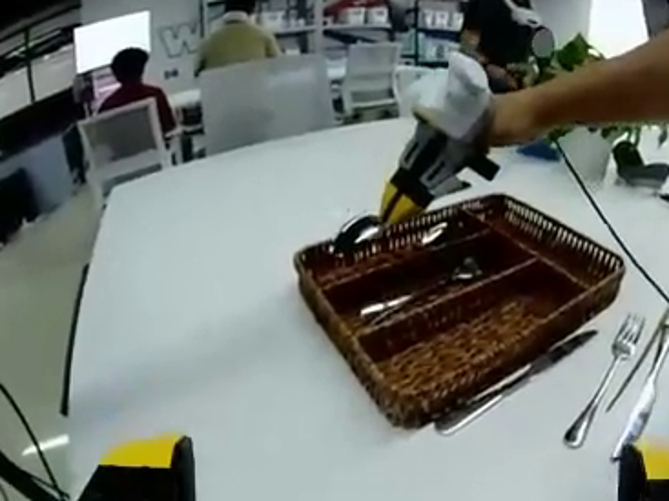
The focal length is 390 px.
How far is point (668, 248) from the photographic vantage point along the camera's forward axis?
0.472 metres

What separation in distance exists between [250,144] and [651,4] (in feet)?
7.465

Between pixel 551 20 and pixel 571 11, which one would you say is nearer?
pixel 571 11

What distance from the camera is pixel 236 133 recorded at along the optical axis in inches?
48.03

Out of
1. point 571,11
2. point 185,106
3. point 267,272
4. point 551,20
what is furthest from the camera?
point 551,20

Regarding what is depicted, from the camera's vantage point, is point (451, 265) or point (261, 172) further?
point (261, 172)

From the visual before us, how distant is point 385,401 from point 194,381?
0.205 meters

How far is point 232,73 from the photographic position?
1184 millimetres

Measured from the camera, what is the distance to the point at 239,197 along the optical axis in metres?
0.776

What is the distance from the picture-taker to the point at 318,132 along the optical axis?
1.191 m

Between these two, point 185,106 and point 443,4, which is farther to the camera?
point 443,4

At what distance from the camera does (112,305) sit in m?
0.504

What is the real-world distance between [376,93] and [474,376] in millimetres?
2880

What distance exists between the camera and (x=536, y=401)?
300 mm

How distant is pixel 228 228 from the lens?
663 millimetres

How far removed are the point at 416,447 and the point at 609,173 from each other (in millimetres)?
860

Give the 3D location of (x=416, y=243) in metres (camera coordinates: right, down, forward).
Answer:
(0.117, -0.010, 0.544)

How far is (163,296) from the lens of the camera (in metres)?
0.509

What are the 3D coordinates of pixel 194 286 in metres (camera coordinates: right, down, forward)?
(-0.200, 0.049, 0.520)

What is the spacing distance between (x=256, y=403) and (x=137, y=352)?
18.2 centimetres

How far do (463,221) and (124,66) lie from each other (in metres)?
2.214

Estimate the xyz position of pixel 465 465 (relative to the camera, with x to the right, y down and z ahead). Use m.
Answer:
(0.098, 0.174, 0.261)

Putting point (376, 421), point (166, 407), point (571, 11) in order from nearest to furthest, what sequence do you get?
point (376, 421)
point (166, 407)
point (571, 11)
